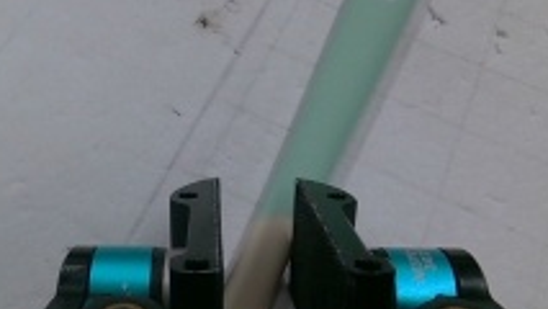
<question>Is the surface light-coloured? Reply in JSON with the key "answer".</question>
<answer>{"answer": "yes"}</answer>
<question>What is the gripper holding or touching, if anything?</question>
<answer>A long green and beige object lies between the gripper's jaws, but it's unclear whether they are touching it.</answer>
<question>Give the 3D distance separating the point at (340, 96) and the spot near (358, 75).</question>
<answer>About 0.8 cm</answer>
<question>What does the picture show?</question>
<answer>A black gripper with bright blue parts is positioned around a long, pale green and beige object on a whitish surface with faint lines and dark marks.</answer>
